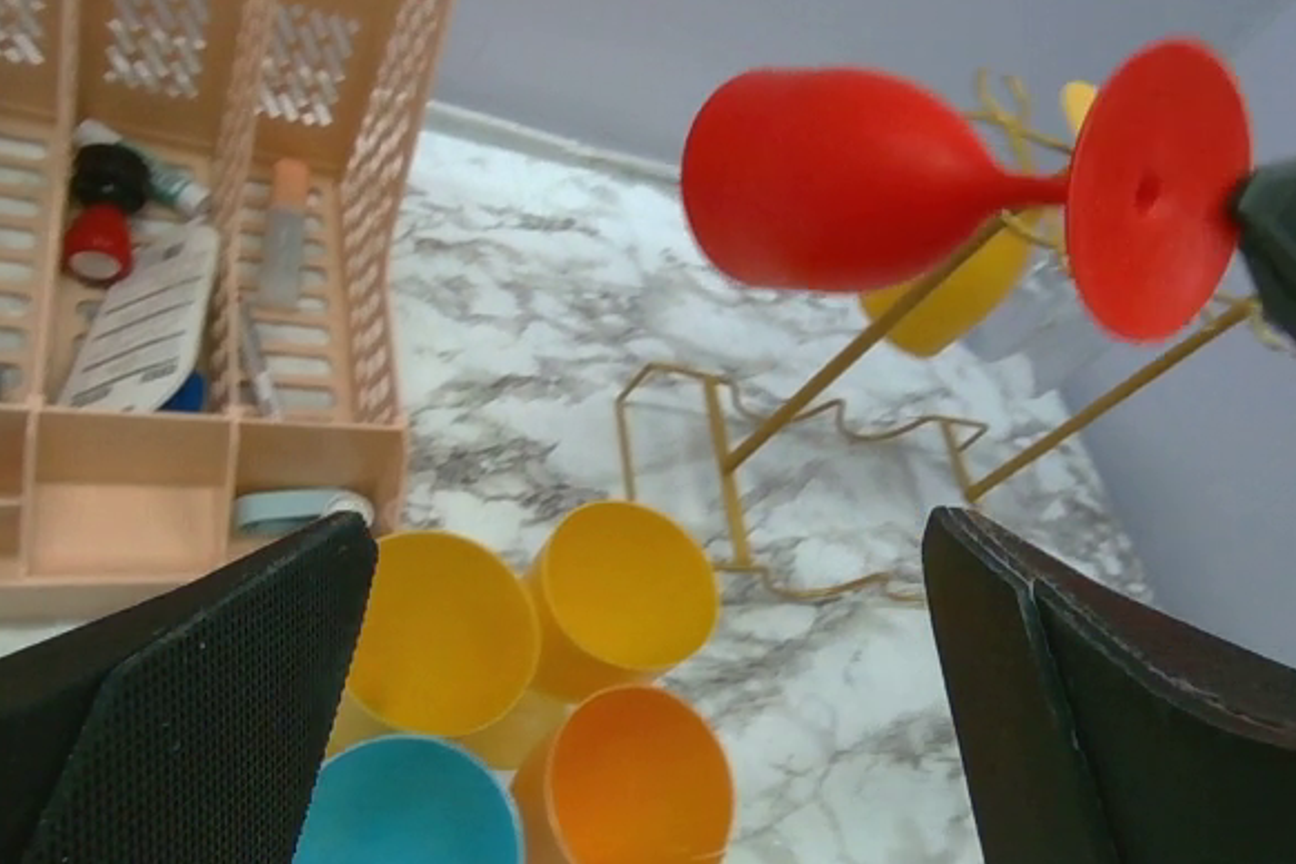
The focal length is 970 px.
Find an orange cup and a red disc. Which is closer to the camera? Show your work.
Orange cup: at (622, 784), depth ≈ 43.7 cm
Red disc: at (1165, 150), depth ≈ 23.7 cm
Comparison: 23.7 < 43.7
Closer: red disc
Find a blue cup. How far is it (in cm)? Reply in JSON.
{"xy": [410, 851], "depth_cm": 38.5}
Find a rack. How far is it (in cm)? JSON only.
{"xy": [181, 1], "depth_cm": 53.8}
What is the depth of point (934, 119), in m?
0.30
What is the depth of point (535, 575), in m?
0.41
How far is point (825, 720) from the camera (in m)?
0.64
